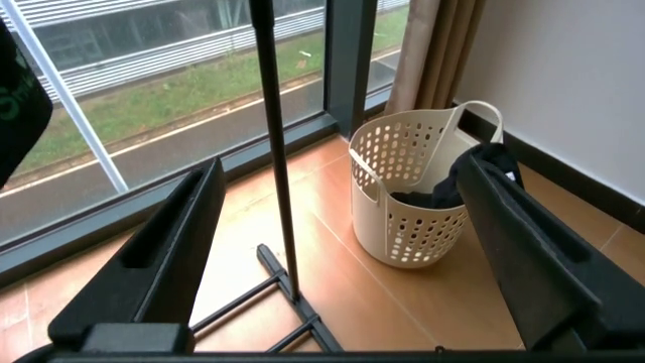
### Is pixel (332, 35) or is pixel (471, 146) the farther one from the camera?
Pixel (332, 35)

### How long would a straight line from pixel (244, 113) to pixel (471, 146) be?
Roughly 75.0 centimeters

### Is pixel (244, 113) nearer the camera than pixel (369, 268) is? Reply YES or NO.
NO

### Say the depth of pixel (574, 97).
Roughly 103.8 centimeters

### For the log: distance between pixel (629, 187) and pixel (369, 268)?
Roughly 85.5 centimeters

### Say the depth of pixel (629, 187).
Roughly 101.3 centimeters

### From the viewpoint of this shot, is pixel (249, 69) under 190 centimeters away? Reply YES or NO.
YES

